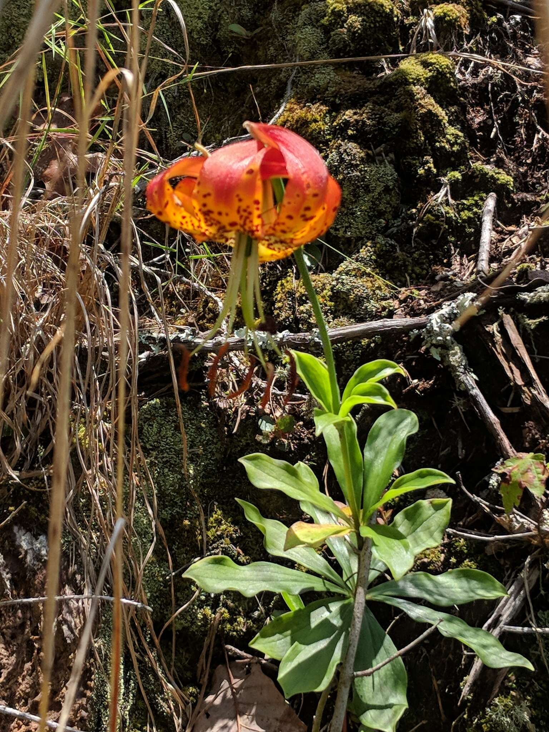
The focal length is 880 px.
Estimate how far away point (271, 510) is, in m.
0.544
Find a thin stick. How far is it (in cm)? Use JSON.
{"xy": [306, 337], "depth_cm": 56.0}
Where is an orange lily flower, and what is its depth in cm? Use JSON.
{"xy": [247, 214], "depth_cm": 39.4}
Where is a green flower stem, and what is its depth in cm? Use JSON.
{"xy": [321, 329], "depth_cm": 41.2}
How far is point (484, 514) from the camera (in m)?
0.509
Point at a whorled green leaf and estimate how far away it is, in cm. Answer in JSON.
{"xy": [254, 578], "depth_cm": 46.7}
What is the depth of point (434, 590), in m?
0.459
